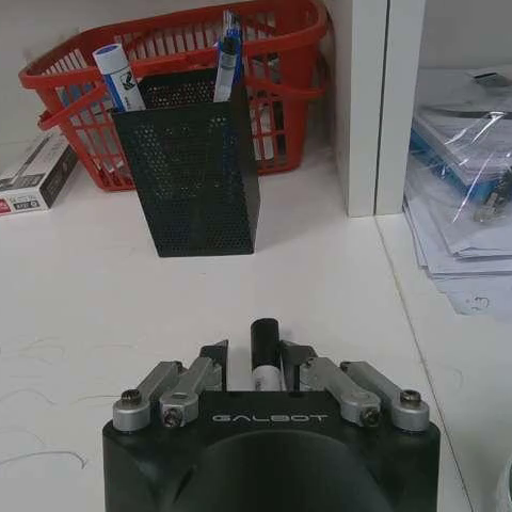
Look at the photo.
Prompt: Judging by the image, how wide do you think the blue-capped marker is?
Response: 1.5 cm

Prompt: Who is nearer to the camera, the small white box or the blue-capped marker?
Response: the blue-capped marker

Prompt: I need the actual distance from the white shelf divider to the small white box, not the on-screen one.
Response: 32.5 cm

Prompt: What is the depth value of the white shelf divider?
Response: 25.7 cm

